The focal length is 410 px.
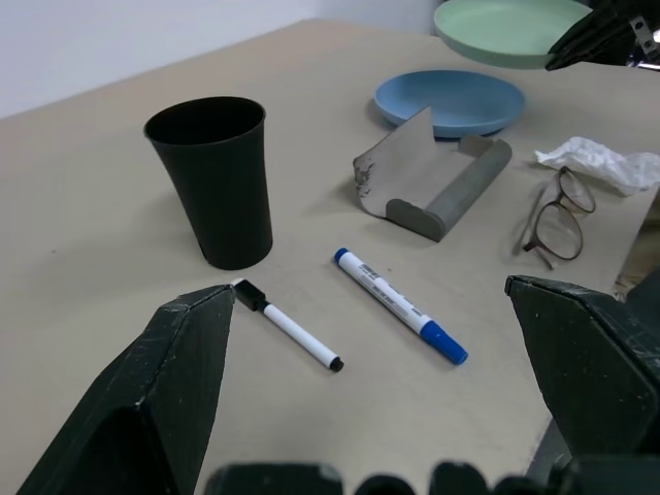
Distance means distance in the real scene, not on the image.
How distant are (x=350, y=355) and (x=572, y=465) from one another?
21.7 cm

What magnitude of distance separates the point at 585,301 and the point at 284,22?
0.975m

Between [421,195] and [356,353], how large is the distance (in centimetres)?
18.0

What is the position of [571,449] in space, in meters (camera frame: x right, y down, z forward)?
(0.046, 0.038, 0.077)

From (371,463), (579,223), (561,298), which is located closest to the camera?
(561,298)

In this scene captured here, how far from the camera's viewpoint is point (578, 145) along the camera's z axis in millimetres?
416

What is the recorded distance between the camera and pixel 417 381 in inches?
9.60

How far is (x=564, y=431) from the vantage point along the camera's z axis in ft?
0.260

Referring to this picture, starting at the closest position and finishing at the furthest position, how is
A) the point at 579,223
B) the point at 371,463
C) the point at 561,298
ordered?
the point at 561,298
the point at 371,463
the point at 579,223

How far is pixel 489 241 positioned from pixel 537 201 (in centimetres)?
7.9

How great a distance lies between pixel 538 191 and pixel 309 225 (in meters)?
0.219

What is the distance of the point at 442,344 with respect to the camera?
25.1 centimetres

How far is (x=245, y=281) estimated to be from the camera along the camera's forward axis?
0.297 m

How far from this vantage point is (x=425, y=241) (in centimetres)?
33.7

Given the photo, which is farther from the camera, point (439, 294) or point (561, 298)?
point (439, 294)

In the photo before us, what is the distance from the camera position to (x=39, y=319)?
29.0 cm

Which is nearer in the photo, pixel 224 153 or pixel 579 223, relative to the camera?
pixel 224 153

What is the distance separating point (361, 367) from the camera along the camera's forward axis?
0.252 metres

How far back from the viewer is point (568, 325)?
0.078m

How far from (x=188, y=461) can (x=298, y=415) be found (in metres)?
0.170

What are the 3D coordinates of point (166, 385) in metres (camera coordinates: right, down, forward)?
(-0.026, 0.021, 0.064)

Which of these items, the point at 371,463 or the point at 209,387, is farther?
the point at 371,463

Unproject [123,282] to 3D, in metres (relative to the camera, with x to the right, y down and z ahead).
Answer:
(-0.162, 0.025, 0.314)
